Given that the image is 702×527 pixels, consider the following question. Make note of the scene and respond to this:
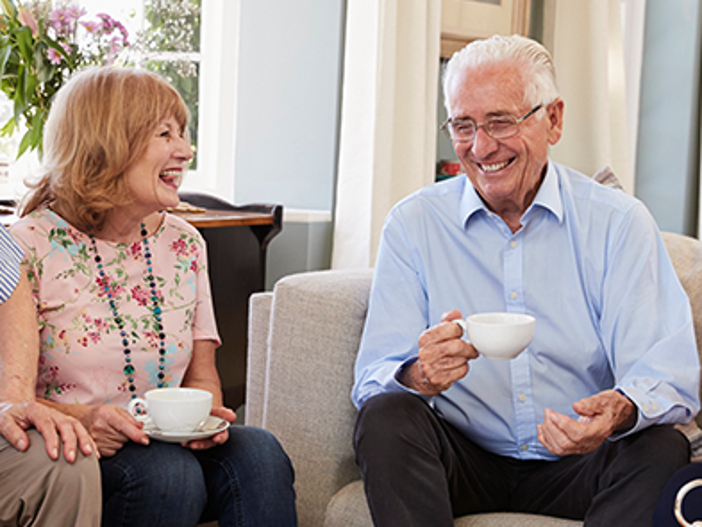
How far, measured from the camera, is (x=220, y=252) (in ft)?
11.0

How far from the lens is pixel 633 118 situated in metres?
5.99

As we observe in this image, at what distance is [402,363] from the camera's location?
230cm

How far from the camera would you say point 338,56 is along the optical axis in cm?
408

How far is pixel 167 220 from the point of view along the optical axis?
2288mm

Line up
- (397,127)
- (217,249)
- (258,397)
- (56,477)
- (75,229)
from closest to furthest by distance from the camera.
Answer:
1. (56,477)
2. (75,229)
3. (258,397)
4. (217,249)
5. (397,127)

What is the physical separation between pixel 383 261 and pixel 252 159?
1892mm

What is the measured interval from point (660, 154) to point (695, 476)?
410 centimetres

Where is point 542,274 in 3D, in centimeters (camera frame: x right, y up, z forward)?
(35, -2, 238)

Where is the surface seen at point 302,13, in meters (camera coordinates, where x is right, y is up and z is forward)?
(-0.16, 0.81, 4.13)

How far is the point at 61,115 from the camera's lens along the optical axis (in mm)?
2184

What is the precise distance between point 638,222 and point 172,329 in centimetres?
87

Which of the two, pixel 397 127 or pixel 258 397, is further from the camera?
pixel 397 127

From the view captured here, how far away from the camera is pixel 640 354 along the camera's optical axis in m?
2.28

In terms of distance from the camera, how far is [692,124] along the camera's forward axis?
584cm

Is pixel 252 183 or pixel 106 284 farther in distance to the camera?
pixel 252 183

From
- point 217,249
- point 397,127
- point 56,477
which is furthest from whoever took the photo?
point 397,127

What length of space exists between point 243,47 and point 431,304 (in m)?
2.05

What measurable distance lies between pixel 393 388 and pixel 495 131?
505mm

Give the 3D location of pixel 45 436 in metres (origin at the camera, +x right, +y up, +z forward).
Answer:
(-0.46, -0.26, 1.87)

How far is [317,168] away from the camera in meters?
4.15

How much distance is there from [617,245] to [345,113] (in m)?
1.81

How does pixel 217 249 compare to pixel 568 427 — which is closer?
pixel 568 427
